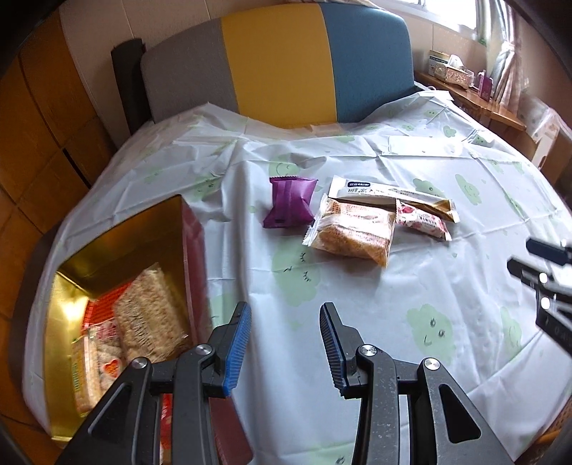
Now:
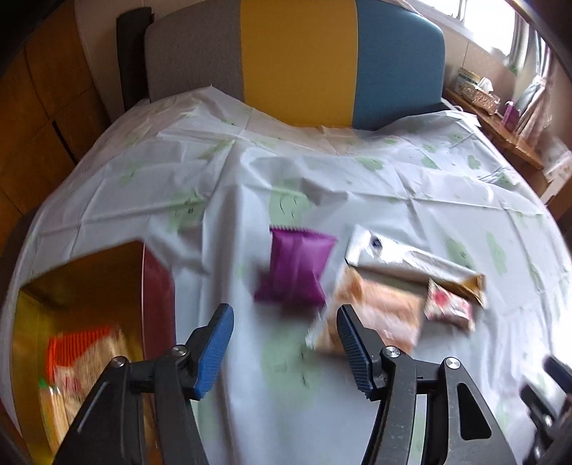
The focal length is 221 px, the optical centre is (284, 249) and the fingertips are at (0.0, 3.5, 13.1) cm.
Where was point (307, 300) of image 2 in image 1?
[301, 221]
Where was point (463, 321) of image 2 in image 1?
[438, 232]
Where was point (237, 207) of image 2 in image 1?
[246, 173]
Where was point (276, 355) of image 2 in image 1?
[282, 261]
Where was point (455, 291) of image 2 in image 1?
[423, 208]
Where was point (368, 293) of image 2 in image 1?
[346, 210]
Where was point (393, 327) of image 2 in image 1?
[367, 227]
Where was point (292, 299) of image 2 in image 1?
[291, 223]
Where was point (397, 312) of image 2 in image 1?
[370, 218]
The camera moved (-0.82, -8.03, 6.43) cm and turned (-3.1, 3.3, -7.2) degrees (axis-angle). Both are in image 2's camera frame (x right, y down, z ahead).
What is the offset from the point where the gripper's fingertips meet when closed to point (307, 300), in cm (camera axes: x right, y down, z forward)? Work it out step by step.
In image 1: (301, 221)
Lens distortion: small
Without the rotation = (301, 221) rotated by (3.1, -3.3, 7.2) degrees = (292, 210)
Parallax in y = 210 − 300 = -90 px
Pixels from centre = 210 − 249 = -39 px
Depth = (focal length × move down − pixels from centre × move ahead) ÷ parallax = (221 × (-8.03) − (-39) × 6.43) ÷ (-90) = (-1774.63 − (-250.77)) ÷ (-90) = -1523.86 ÷ (-90) = 16.9 cm
Right of the camera = (x − centre x) × depth ÷ focal length = (307 − 284) × 16.9 ÷ 221 = 1.8 cm
Down from the camera = (y − centre y) × depth ÷ focal length = (300 − 249) × 16.9 ÷ 221 = 3.9 cm
From the fingertips = (right, down, depth) − fingertips = (1.8, 3.9, 16.9) − (0.0, 3.5, 13.1) = (1.8, 0.4, 3.8) cm
If I closed now, would that point be between the fingertips? no
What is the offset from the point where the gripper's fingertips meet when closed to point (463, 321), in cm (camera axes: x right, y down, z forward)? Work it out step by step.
In image 1: (438, 232)
Lens distortion: too large to triangulate
Depth by eye ≈ 15.2 cm
Right of the camera ≈ 17.5 cm
Down from the camera ≈ 7.0 cm
From the fingertips = (right, down, depth) − fingertips = (17.5, 7.0, 15.2) − (0.0, 3.5, 13.1) = (17.5, 3.5, 2.1) cm
If I closed now, would that point be between the fingertips? no
